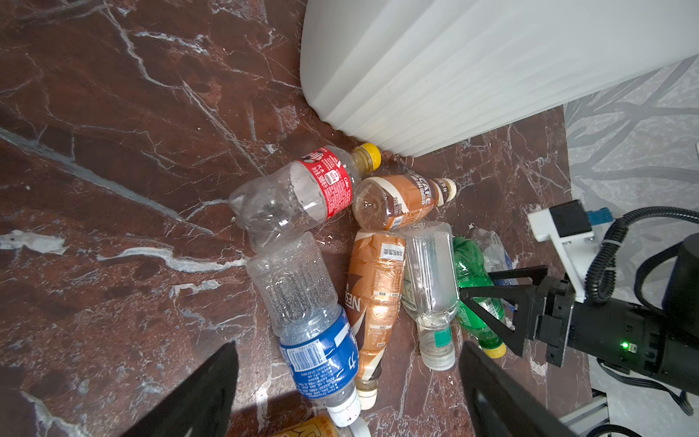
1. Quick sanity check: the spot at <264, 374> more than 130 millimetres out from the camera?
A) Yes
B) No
A
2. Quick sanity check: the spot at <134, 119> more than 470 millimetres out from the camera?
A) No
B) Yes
A
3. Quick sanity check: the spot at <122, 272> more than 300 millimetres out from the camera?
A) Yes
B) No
B
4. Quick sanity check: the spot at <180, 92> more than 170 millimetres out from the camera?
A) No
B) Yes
B
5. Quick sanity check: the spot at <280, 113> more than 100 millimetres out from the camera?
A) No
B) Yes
B
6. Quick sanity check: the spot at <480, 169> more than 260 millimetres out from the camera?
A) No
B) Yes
B
